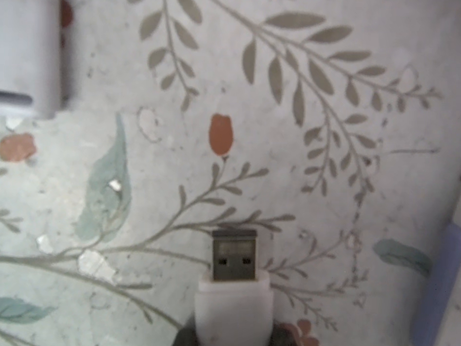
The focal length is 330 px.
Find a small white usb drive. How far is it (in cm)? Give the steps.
Location: (233, 296)
Opposite edges: (195, 316), (272, 316)
Size in pixels = 272 - 195 = 77 px
Physical size ~ 2.1 cm
Depth = focal length * physical size / size in pixels = 330 * 2.1 / 77 = 9.0 cm
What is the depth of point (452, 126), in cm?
8.3
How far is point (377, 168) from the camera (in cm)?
8.6
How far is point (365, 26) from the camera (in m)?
0.08
